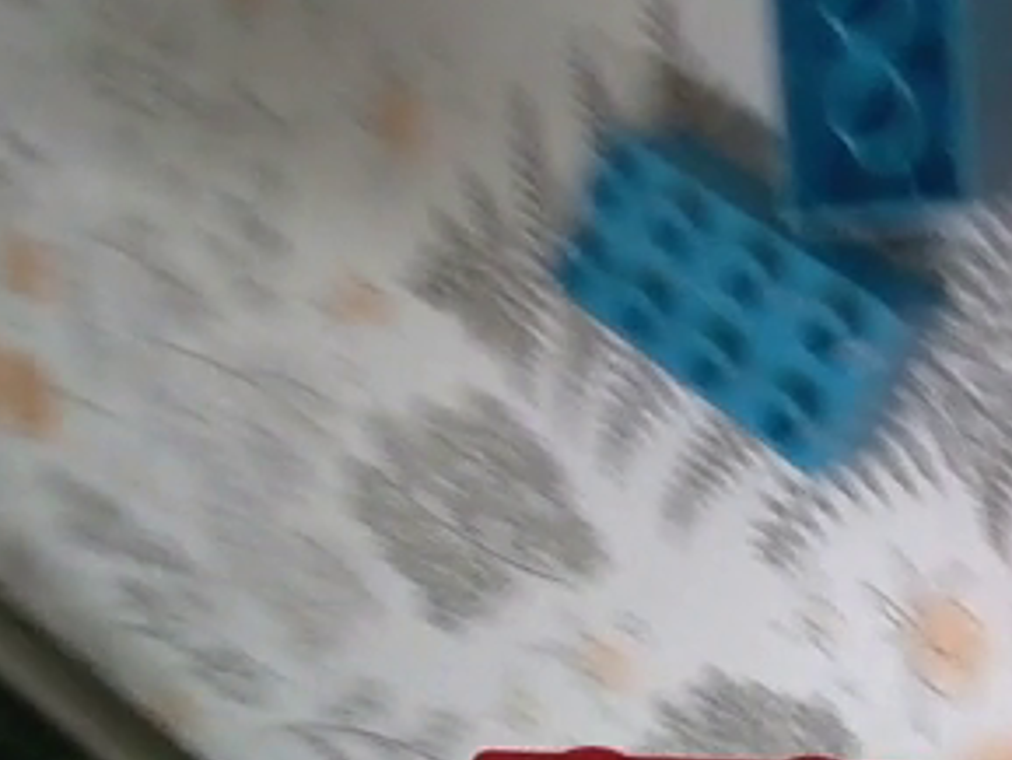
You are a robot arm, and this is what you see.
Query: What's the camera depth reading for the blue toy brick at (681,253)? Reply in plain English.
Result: Looking through the camera, the blue toy brick at (681,253) is about 0.222 m away.
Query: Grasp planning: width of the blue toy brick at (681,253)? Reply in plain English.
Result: The blue toy brick at (681,253) is approximately 0.031 m in width.
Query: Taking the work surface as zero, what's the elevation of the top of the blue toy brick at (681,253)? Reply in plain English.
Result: Measured up from the work surface, the highest point of the blue toy brick at (681,253) is at 0.023 m.
